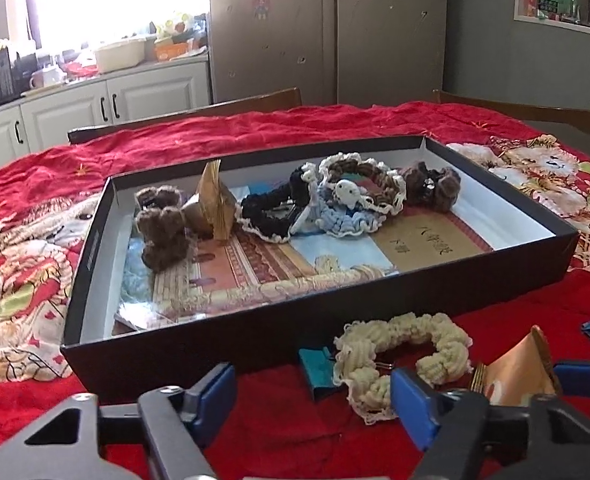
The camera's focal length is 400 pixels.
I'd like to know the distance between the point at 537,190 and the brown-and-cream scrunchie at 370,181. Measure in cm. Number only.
19.7
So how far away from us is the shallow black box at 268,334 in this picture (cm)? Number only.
18.4
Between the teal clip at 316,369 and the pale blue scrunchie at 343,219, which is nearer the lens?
teal clip
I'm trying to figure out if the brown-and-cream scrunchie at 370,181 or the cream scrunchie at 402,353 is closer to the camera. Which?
cream scrunchie
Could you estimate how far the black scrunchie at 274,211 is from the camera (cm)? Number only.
30.0
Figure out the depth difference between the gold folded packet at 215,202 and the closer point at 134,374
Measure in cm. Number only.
11.0
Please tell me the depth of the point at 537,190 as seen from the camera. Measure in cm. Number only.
37.1
